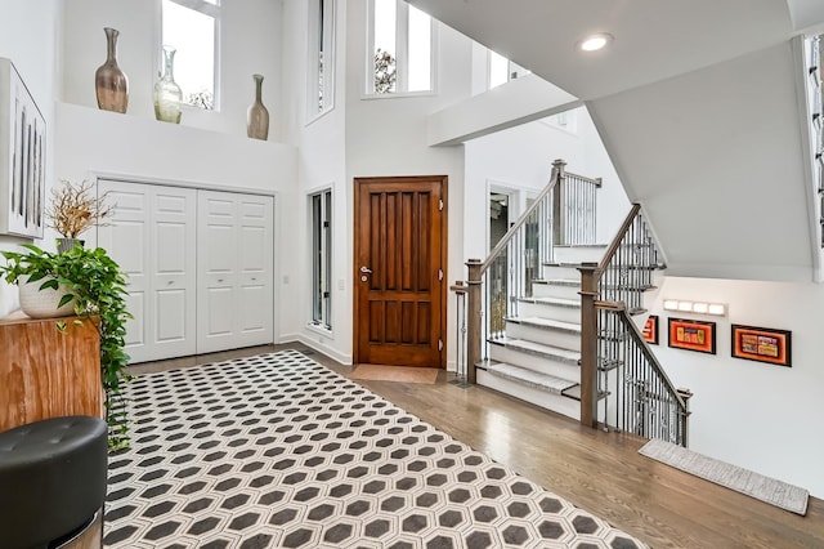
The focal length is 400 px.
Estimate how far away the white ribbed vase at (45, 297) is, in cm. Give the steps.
Edges: (19, 302), (73, 302)
True size: about 28.0 cm
Size in pixels = 73 - 19 = 54 px
Distance = focal length * true size / size in pixels = 400 * 28.0 / 54 = 207.4 cm
